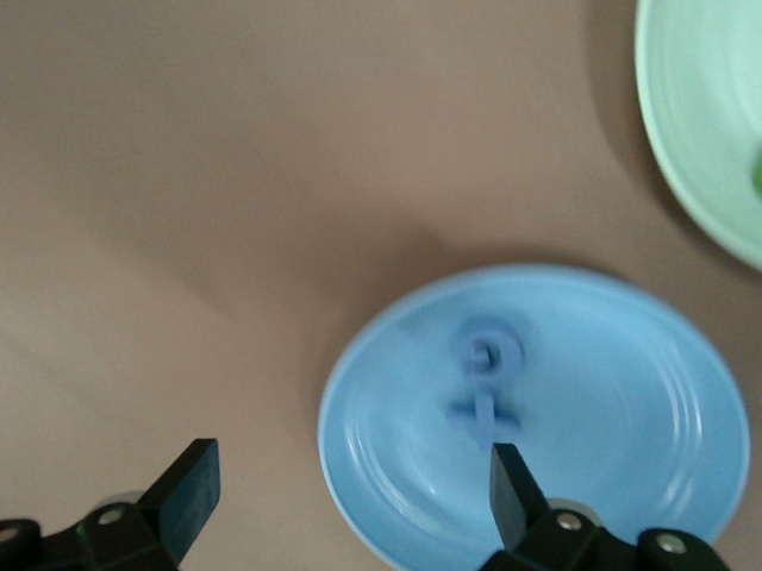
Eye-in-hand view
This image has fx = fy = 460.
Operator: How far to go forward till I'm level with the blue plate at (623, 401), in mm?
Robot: About 57 millimeters along the axis.
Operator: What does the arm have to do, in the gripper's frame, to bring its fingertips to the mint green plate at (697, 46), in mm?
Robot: Move the gripper 124 millimeters right, 150 millimeters up and 16 millimeters forward.
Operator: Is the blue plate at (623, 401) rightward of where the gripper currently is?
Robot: Yes
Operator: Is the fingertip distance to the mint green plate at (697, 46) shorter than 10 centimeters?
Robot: No
